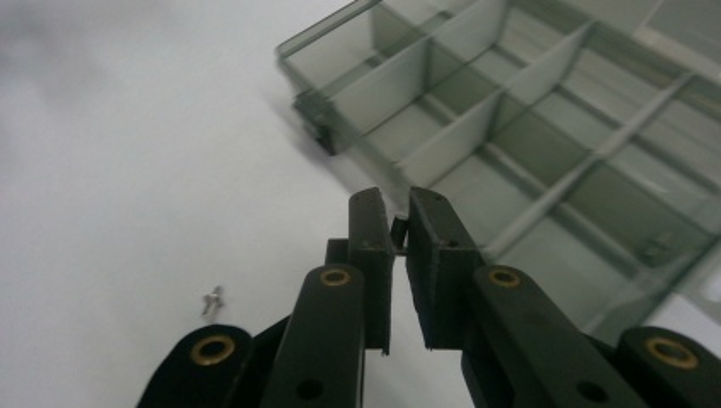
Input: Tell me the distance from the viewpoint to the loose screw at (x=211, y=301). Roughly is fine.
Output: 18 centimetres
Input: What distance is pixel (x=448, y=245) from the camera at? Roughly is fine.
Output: 8 centimetres
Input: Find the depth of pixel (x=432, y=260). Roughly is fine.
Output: 8 centimetres
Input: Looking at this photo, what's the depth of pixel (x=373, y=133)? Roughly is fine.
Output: 21 centimetres
